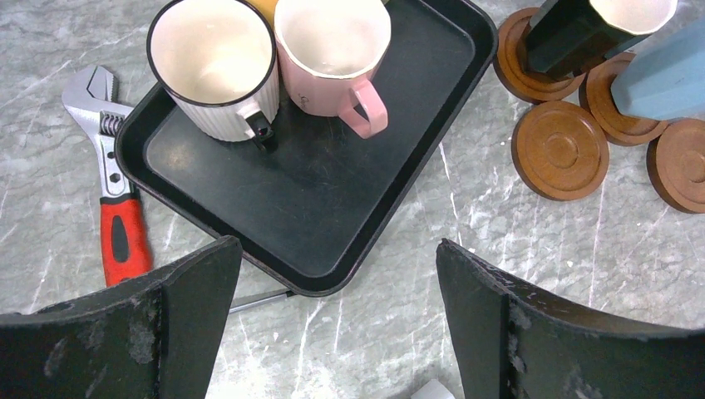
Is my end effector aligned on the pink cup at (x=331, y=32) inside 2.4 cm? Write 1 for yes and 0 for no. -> 1
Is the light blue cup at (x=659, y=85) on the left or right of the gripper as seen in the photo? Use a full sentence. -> In the photo, the light blue cup at (x=659, y=85) is found to the right of the gripper.
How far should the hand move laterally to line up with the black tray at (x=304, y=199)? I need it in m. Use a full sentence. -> Measured left/right from the fingertips, the black tray at (x=304, y=199) sits 0.040 m left.
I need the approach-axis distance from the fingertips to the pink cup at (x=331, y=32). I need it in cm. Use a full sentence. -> To be level with the pink cup at (x=331, y=32), the gripper must still advance 19.5 cm.
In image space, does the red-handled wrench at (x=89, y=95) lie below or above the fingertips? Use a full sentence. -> In the picture, the red-handled wrench at (x=89, y=95) is above the fingertips.
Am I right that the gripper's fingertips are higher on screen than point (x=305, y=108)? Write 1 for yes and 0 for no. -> 0.
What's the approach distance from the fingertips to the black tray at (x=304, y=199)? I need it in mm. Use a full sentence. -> Moving straight along its axis, the tool tip reaches the level of the black tray at (x=304, y=199) after 138 mm.
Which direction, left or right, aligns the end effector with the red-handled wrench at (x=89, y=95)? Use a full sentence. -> In the photo, the red-handled wrench at (x=89, y=95) is found to the left of the gripper.
